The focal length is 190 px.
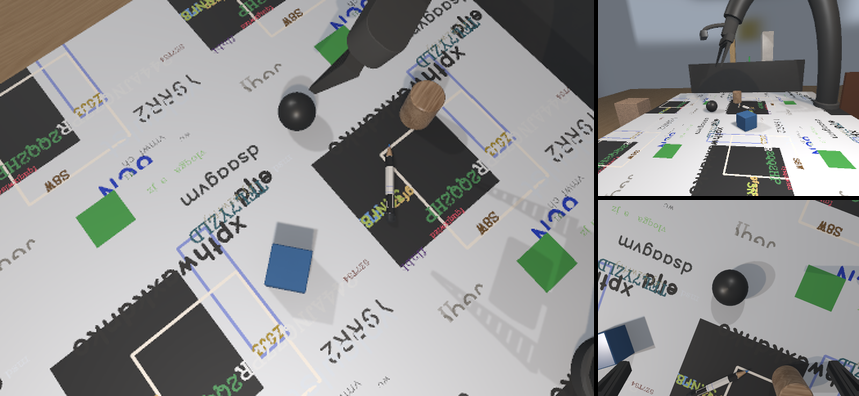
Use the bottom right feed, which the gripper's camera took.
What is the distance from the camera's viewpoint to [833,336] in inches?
10.85

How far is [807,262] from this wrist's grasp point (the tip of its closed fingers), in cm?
21.6

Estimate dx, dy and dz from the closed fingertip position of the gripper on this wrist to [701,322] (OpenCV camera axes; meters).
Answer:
(-0.040, 0.000, 0.182)

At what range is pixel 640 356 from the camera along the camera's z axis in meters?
0.30

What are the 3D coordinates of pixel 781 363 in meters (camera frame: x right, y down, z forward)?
(0.077, 0.095, 0.283)

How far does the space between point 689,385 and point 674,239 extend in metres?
0.22

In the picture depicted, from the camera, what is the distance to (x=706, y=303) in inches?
11.18

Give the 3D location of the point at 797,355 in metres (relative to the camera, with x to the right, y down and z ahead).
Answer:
(0.099, 0.083, 0.281)

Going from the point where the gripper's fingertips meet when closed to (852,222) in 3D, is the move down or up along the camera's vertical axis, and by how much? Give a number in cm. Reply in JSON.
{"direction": "up", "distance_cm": 13.8}

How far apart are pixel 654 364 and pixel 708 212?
23.8 centimetres

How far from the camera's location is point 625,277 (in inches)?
11.38

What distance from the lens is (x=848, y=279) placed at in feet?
0.88

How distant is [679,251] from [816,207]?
19.9 centimetres

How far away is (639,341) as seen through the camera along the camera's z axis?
0.29 meters

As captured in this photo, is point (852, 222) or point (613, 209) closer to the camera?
point (852, 222)

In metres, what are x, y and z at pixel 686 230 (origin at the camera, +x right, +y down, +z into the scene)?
(-0.059, -0.096, 0.278)

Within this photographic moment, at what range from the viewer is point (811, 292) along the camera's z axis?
27.3 cm

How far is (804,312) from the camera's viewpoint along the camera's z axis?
0.28 m

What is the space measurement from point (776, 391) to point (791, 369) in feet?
0.13

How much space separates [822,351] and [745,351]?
4.29 inches

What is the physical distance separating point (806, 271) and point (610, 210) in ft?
0.97

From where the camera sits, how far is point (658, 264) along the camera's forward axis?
0.933 feet

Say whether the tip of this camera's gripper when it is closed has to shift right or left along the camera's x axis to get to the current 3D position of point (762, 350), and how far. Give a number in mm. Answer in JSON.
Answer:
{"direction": "right", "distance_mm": 50}
